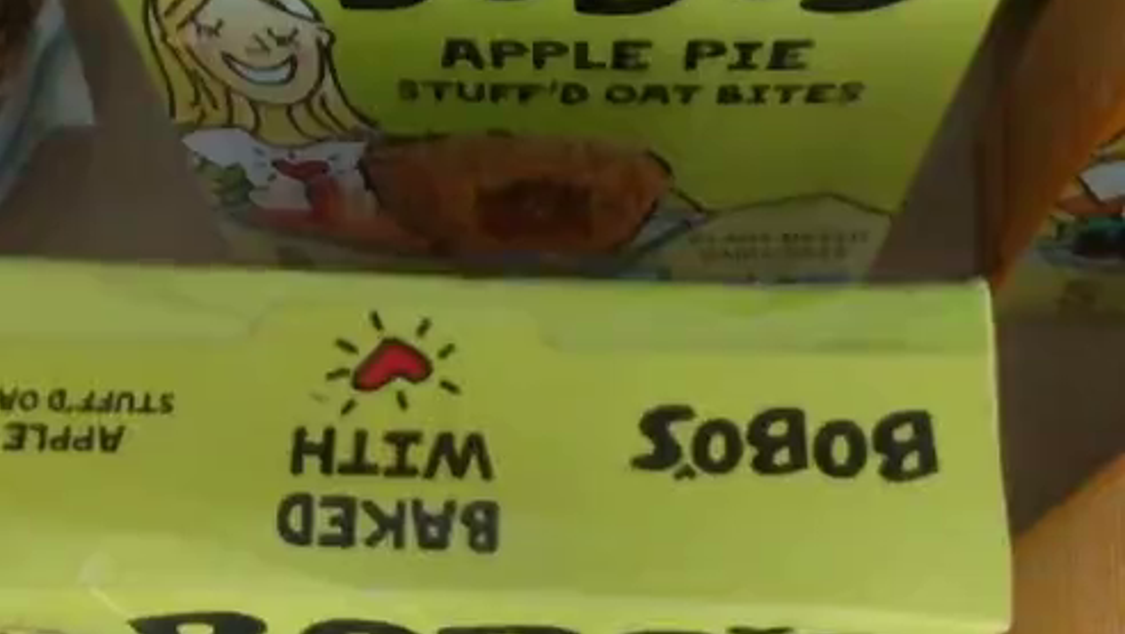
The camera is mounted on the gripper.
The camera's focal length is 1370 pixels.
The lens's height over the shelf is 32.7 centimetres.
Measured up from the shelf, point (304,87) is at 9.2 centimetres.
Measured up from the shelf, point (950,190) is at 0.0 centimetres.
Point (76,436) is 15.4 centimetres above the shelf.
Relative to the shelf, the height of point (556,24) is 11.4 centimetres.
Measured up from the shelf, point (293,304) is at 15.4 centimetres.
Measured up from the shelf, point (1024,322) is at 0.0 centimetres.
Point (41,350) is 15.3 centimetres above the shelf.
